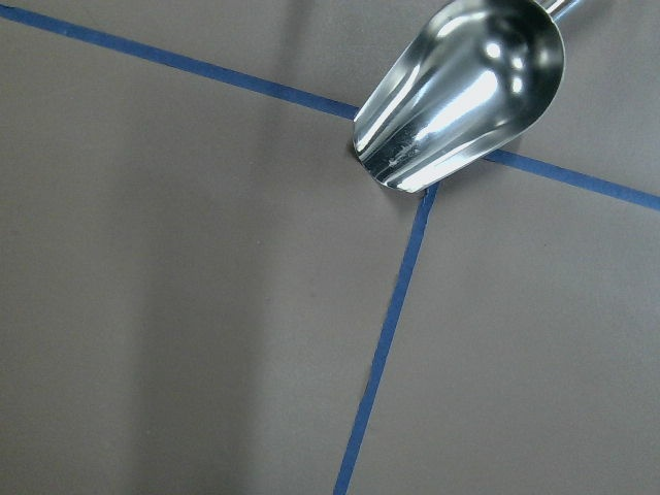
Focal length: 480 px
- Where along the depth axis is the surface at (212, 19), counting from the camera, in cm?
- About 34.4cm from the camera.
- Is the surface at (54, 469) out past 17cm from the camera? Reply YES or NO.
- YES
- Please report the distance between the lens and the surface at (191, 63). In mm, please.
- That's 346mm.
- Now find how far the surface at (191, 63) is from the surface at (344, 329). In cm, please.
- roughly 22.6cm
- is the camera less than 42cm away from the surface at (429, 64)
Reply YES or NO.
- YES
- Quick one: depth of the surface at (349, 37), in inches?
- Estimated at 13.6in.
